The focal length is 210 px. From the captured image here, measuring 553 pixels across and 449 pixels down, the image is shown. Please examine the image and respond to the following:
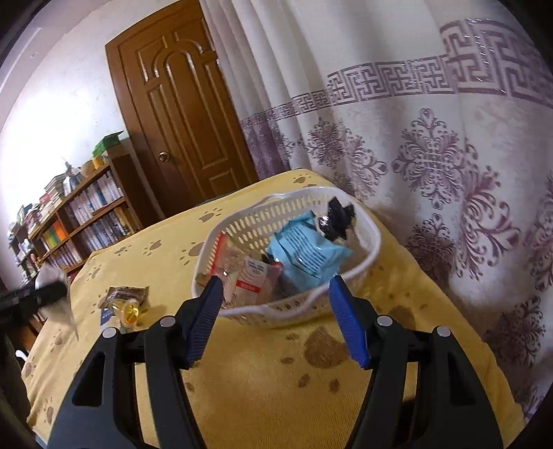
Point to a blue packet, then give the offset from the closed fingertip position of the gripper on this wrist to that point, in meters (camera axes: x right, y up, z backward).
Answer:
[304,252], offset (0.023, 0.015, -0.039)

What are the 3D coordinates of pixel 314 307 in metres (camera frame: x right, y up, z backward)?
(0.031, -0.064, -0.156)

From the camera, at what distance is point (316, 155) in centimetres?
53.7

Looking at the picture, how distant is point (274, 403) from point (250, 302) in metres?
0.090

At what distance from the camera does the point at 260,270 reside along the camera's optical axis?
0.156m

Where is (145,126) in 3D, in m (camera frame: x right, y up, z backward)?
(-0.893, 0.686, -1.149)

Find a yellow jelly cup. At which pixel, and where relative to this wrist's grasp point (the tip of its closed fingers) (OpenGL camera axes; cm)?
(130, 309), offset (-21.1, -8.5, -10.8)

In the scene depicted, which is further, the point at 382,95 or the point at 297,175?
the point at 297,175

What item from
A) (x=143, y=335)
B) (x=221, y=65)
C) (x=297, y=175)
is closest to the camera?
(x=143, y=335)

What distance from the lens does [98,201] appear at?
1143 millimetres

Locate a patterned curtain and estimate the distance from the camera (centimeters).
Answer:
[449, 155], 19.6 centimeters

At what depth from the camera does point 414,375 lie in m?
0.099

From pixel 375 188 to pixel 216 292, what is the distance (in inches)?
10.87

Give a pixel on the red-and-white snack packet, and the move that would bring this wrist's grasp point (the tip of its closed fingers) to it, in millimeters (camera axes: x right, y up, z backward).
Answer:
(252, 280), offset (-17, -3, -23)

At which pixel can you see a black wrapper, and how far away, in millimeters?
(337, 218), 198 millimeters

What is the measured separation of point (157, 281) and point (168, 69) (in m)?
1.428

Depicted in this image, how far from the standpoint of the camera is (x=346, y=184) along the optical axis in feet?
1.925

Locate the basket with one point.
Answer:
(366, 256)

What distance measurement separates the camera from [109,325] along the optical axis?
0.750 ft

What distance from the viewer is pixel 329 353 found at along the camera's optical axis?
0.151 metres

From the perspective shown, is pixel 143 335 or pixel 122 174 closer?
pixel 143 335

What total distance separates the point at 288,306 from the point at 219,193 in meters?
1.399

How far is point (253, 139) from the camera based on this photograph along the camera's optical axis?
102.6 cm
